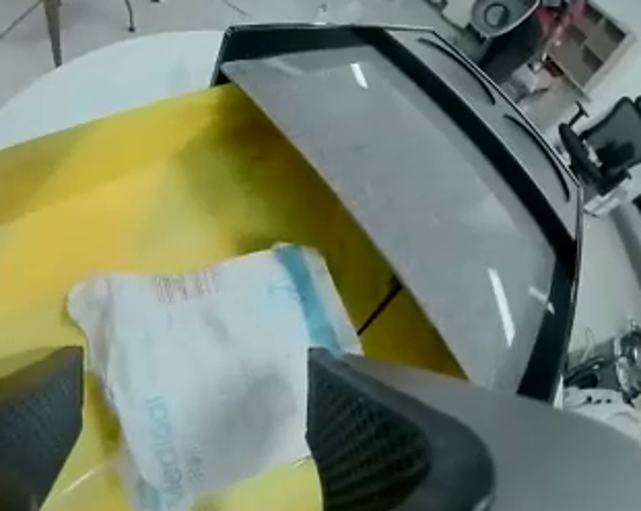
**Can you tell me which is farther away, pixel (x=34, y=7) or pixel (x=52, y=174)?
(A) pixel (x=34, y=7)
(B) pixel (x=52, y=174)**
(A) pixel (x=34, y=7)

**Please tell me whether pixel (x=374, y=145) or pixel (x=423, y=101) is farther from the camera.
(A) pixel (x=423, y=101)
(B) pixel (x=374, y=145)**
(A) pixel (x=423, y=101)

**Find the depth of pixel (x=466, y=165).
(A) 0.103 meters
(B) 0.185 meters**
(B) 0.185 meters

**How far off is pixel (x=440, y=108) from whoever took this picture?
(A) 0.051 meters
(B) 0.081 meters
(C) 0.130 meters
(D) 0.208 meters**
(D) 0.208 meters

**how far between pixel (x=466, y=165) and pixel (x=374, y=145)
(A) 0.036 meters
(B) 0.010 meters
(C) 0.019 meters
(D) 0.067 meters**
(D) 0.067 meters

